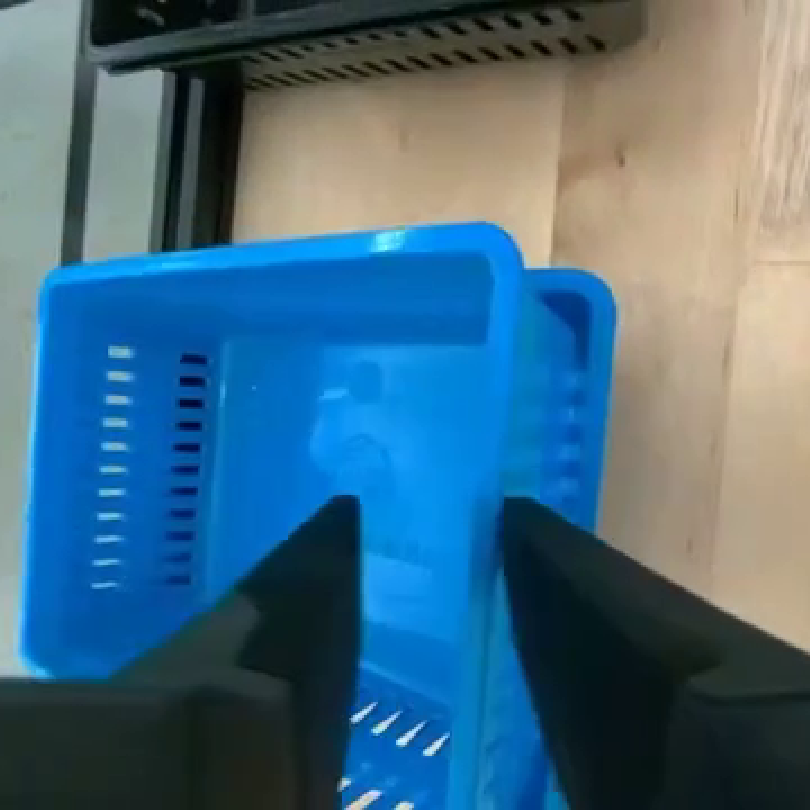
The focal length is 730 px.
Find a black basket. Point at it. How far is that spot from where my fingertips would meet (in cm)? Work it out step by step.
Where the fingertips would meet: pixel (433, 539), depth ≈ 11.0 cm
Black basket: pixel (298, 41), depth ≈ 17.8 cm
Forward = object depth − fingertip depth = 17.8 − 11.0 = 6.8 cm
Right of the fingertips ≈ -2.7 cm
Down from the fingertips ≈ -11.0 cm
Total distance = √(forward² + right² + down²) = √(6.8² + (-2.7)² + (-11.0)²) = 13.2 cm
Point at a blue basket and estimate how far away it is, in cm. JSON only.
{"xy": [273, 374], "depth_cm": 22.4}
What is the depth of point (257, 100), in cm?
24.7
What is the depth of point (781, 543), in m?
0.17
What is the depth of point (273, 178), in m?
0.24
